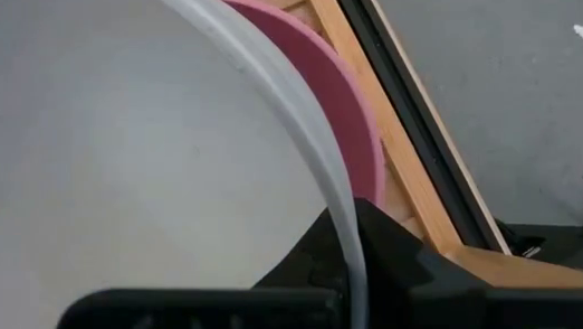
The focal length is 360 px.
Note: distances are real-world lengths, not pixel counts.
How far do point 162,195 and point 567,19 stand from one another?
1.44 m

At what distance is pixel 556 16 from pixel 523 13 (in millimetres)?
108

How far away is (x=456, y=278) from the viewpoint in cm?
5.9

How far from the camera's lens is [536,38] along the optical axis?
3.620 feet

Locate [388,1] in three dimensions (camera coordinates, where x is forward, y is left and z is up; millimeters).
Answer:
(1161, -323, 542)

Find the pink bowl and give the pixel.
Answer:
(334, 94)

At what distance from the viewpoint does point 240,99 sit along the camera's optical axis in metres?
0.11

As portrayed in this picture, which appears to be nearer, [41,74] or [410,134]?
[41,74]

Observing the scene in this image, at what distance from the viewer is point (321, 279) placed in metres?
0.06

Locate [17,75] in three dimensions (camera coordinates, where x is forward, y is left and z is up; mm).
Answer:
(118, 88, 29)

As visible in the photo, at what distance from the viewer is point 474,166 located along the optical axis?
1059 millimetres

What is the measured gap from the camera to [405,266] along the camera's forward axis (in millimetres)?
64

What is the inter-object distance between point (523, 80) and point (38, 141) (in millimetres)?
1290

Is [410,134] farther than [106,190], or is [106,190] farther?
[410,134]

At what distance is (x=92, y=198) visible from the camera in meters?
0.14

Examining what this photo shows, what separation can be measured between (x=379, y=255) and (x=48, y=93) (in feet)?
0.39

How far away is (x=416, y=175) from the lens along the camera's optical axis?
0.746ft

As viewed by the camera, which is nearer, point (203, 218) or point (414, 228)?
point (203, 218)
